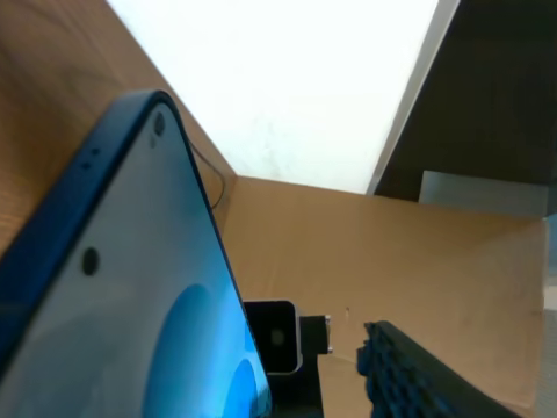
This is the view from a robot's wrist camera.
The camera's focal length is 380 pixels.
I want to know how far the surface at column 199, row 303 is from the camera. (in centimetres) I'd estimate 8.1 centimetres.
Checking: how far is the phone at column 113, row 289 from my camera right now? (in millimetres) 49 millimetres from the camera.
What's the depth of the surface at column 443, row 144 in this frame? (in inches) About 35.3 inches from the camera.
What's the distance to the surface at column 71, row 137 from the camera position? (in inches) That's 16.0 inches.
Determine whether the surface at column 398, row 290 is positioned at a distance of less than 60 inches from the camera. yes
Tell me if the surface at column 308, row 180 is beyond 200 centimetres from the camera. no
